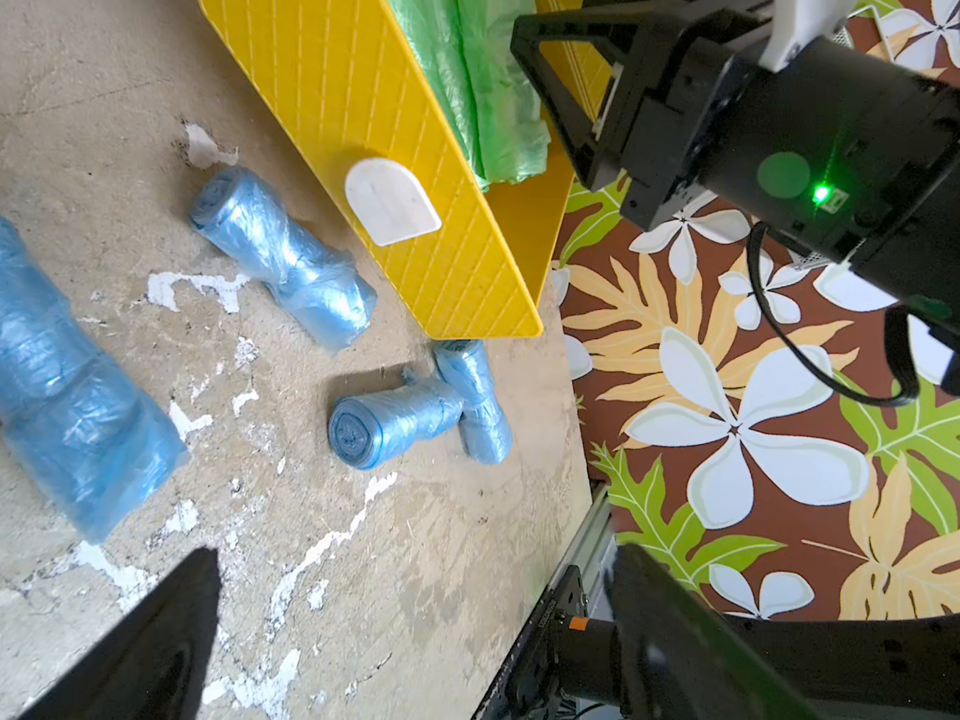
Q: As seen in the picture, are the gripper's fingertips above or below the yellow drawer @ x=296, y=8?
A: below
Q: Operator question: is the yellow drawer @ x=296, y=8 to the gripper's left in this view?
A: yes
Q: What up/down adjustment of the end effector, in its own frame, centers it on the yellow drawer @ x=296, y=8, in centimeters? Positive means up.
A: 9.8
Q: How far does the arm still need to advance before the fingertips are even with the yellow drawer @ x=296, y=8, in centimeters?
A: 12.3
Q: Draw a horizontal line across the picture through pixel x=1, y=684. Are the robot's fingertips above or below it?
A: above
